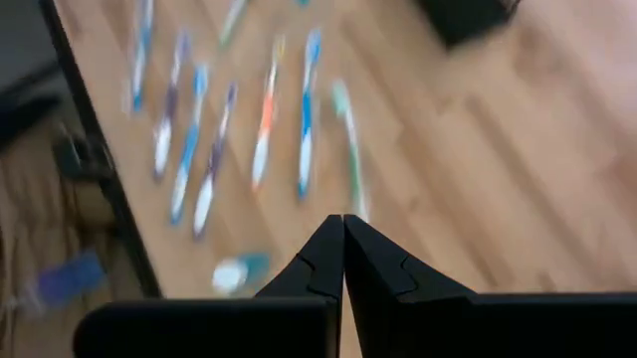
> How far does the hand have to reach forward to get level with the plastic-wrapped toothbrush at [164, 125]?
Something like 28.8 centimetres.
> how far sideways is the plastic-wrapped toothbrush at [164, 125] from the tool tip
Just about 19.3 centimetres to the left.
